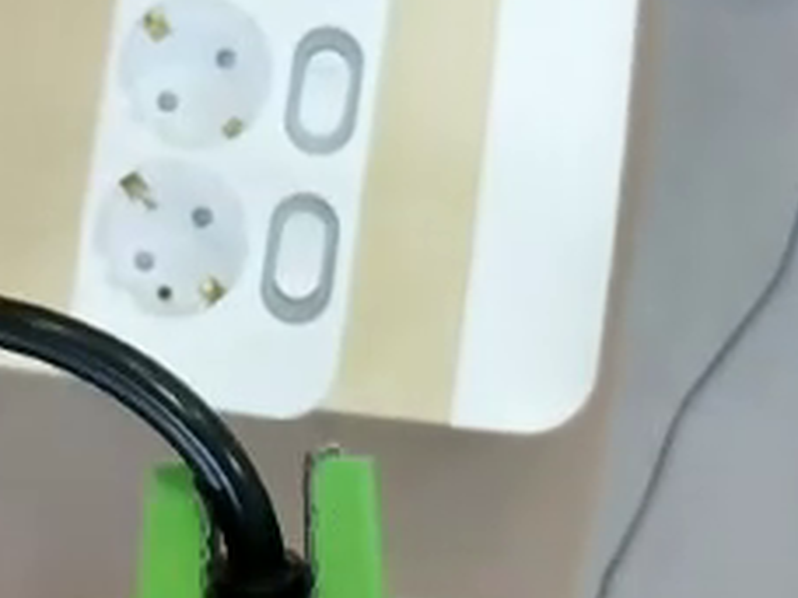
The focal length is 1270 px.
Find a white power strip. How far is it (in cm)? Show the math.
Location: (246, 64)
Opposite edges: (117, 42), (381, 79)
Size in pixels = √((381 - 117)² + (79 - 42)²) = 267 px
Physical size ≈ 6.6 cm
Distance = focal length × physical size / size in pixels = 1270 × 6.6 / 267 = 31.4 cm
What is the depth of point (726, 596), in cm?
127.5
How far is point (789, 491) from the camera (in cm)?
127.3
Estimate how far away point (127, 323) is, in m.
0.313
